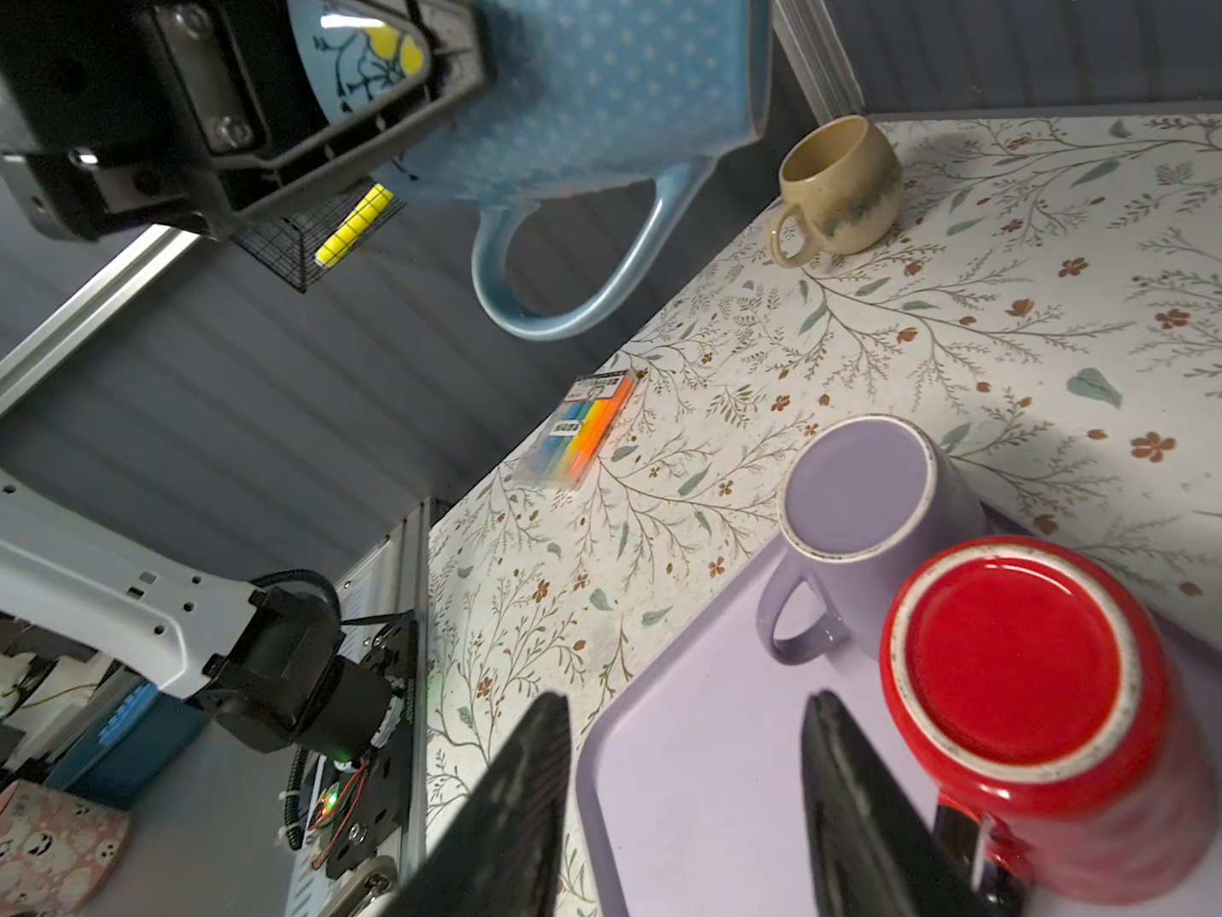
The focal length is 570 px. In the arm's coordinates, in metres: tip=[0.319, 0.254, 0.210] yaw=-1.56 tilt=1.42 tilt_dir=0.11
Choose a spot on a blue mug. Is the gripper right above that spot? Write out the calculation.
Blue mug: at (607, 27)
Where the gripper would land: below the image
Error right in the image ≈ 0.029 m
Error up in the image ≈ 0.099 m
Image right, in the arm's axes = (cos(yaw), sin(yaw)) = (cos(-1.56), sin(-1.56)) = (0.011, -1.000)
Image up, in the arm's axes = (-sin(yaw), cos(yaw)) = (1.000, 0.011)
Move = error right · image right + error up · image up = 0.029 · (0.011, -1.000) + 0.099 · (1.000, 0.011) = (0.099, -0.028) m
New position = tip + move = (0.319, 0.254) + (0.099, -0.028) = (0.418, 0.226) m
Distance to move = √(0.099² + (-0.028)²) = 0.103 m
Lined up (within 0.02 m)? 0.103 ≥ 0.02, so no
